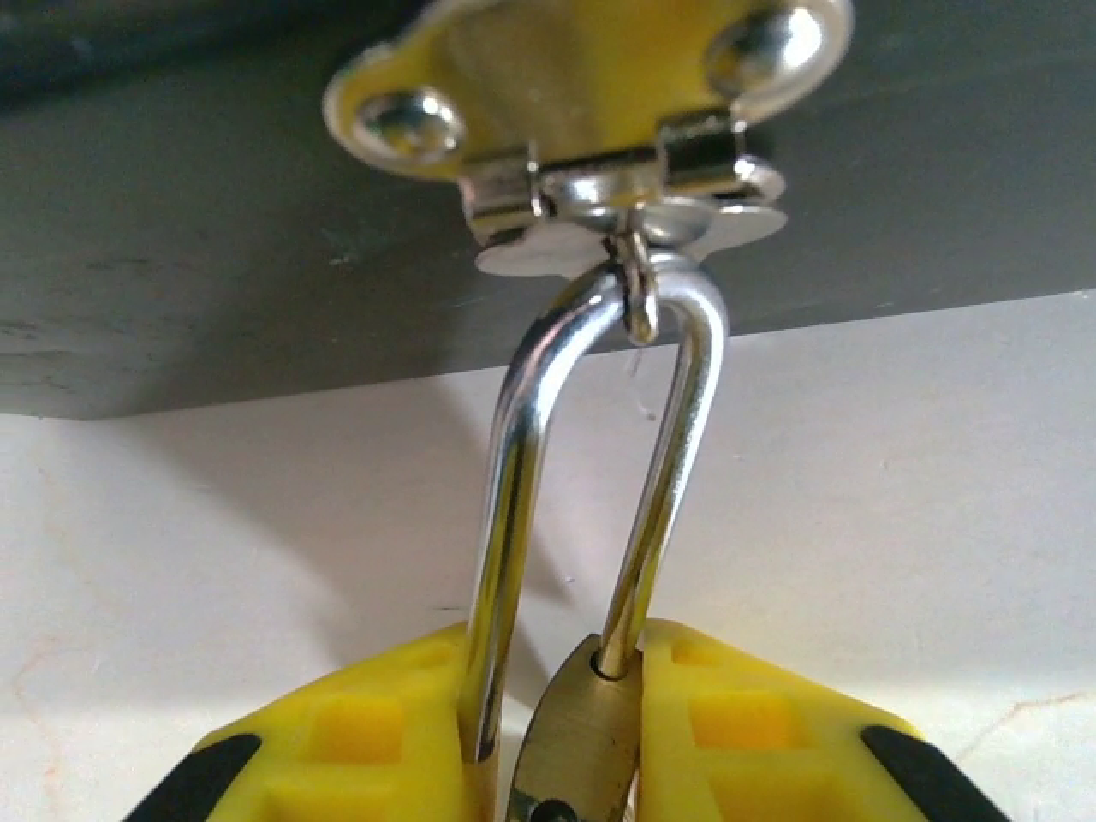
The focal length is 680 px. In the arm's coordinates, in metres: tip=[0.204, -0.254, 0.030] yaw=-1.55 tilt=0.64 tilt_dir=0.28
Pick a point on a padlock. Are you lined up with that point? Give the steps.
Padlock: at (576, 757)
Spot straight below the gripper: (561, 657)
Offset right in the image ≈ 0.004 m
Offset up in the image ≈ -0.008 m
Image right, in the arm's axes = (cos(yaw), sin(yaw)) = (cos(-1.55), sin(-1.55)) = (0.021, -1.000)
Image up, in the arm's axes = (-sin(yaw), cos(yaw)) = (1.000, 0.021)
Move = offset right × image right + offset up × image up = 0.004 × (0.021, -1.000) + (-0.008) × (1.000, 0.021) = (-0.008, -0.004) m
Goal = tip + move = (0.204, -0.254) + (-0.008, -0.004) = (0.196, -0.258) m
Length of the move = √((-0.008)² + (-0.004)²) = 0.009 m
Lined up (within 0.02 m)? 0.009 < 0.02, so yes
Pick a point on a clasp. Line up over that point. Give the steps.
Clasp: at (603, 120)
Spot straight below the gripper: (561, 657)
Offset right in the image ≈ 0.014 m
Offset up in the image ≈ 0.044 m
Image right, in the arm's axes = (cos(yaw), sin(yaw)) = (cos(-1.55), sin(-1.55)) = (0.021, -1.000)
Image up, in the arm's axes = (-sin(yaw), cos(yaw)) = (1.000, 0.021)
Move = offset right × image right + offset up × image up = 0.014 × (0.021, -1.000) + 0.044 × (1.000, 0.021) = (0.044, -0.013) m
Goal = tip + move = (0.204, -0.254) + (0.044, -0.013) = (0.248, -0.267) m
Length of the move = √(0.044² + (-0.013)²) = 0.046 m
Already lined up (within 0.02 m)? 0.046 ≥ 0.02, so no
